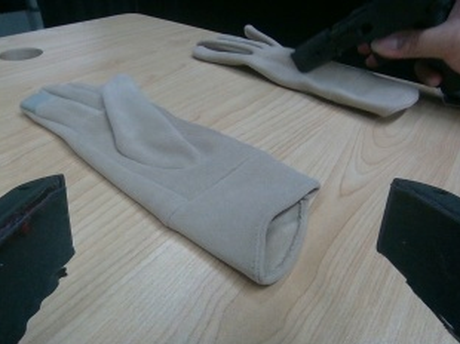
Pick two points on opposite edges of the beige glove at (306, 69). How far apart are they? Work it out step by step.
Actual size ≈ 22.0 cm
Endpoints: (217, 40), (412, 103)
Size in pixels = √((412 − 217)² + (103 − 40)²) = 205 px
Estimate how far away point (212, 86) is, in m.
0.323
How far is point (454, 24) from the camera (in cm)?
24.8
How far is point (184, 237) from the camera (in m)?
0.167
